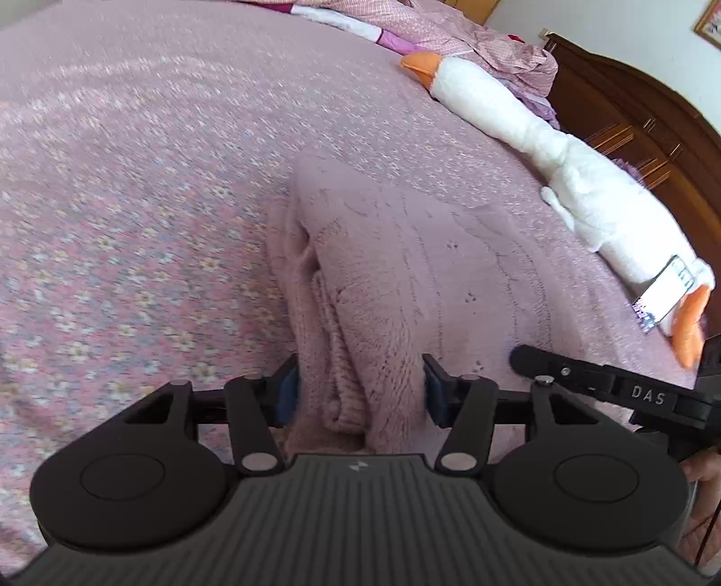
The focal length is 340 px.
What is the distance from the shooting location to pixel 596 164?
50.0cm

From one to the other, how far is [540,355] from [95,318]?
0.798ft

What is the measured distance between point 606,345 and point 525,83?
3.799ft

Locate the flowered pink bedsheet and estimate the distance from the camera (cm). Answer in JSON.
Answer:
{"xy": [135, 180], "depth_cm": 19.0}

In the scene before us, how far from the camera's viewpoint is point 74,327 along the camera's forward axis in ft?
0.41

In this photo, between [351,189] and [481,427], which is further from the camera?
[351,189]

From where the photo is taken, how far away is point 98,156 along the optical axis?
0.19 meters

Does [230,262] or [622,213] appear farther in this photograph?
[622,213]

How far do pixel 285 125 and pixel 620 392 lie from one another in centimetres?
34.9

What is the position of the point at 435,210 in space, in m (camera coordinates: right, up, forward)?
(0.057, 0.054, 0.244)

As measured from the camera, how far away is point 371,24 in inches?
32.09

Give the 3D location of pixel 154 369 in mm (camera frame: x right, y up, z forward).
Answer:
(-99, -42, 137)

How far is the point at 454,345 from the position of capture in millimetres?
168

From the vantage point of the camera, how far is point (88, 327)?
130 millimetres

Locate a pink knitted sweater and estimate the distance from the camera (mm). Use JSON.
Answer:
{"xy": [406, 271], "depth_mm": 172}

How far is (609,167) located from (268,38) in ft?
2.28

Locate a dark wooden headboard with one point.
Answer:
(631,104)

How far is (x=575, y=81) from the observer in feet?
4.13

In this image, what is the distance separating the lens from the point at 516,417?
9.0cm

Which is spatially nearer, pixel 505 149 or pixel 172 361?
pixel 172 361

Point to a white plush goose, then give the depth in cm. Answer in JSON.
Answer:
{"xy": [563, 158], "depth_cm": 52.9}
